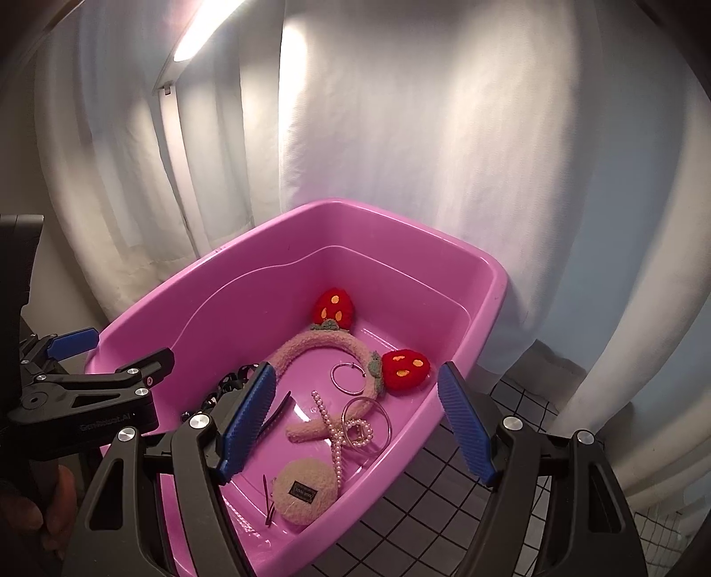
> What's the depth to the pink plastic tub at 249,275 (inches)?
Roughly 11.7in.
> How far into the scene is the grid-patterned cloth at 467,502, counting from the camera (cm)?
Roughly 23.6cm.
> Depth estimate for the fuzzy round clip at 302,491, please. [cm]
Roughly 21.6cm.
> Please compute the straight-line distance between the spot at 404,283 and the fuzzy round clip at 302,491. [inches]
Roughly 10.3in.
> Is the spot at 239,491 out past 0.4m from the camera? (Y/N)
N.
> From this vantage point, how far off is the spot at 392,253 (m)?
Roughly 0.323m.
